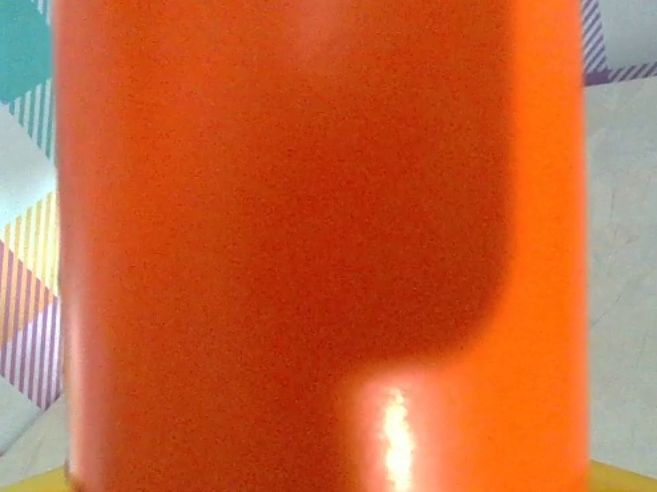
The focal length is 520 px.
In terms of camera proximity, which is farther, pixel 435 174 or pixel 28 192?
pixel 28 192

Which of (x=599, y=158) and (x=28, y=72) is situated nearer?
(x=599, y=158)

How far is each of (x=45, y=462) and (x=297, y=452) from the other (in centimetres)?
51.7

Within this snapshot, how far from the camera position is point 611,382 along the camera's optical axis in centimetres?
29.5

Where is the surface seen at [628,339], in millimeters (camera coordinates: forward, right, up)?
(312, 182, -57)

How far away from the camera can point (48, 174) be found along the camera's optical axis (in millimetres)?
538

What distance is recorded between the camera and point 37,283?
53.1 centimetres

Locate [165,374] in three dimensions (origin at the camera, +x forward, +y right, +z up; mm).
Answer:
(49, -15, -12)

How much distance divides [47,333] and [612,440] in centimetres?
51.8

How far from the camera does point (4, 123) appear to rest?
0.509 metres

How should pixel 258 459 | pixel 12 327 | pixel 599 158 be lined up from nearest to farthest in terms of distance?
pixel 258 459 < pixel 599 158 < pixel 12 327

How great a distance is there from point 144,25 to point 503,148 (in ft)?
0.115

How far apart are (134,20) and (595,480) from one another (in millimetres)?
77

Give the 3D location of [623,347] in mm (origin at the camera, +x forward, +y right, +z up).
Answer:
(309, 177, -61)

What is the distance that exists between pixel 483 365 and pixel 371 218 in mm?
17

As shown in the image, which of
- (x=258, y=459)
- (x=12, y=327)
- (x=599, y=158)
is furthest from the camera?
(x=12, y=327)

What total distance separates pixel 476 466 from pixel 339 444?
0.52 inches

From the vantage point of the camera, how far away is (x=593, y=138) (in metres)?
0.497

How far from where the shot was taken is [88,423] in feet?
0.174

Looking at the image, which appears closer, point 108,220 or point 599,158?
point 108,220

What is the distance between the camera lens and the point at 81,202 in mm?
51

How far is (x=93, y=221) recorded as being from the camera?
0.051 meters

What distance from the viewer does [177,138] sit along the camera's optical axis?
0.157 ft
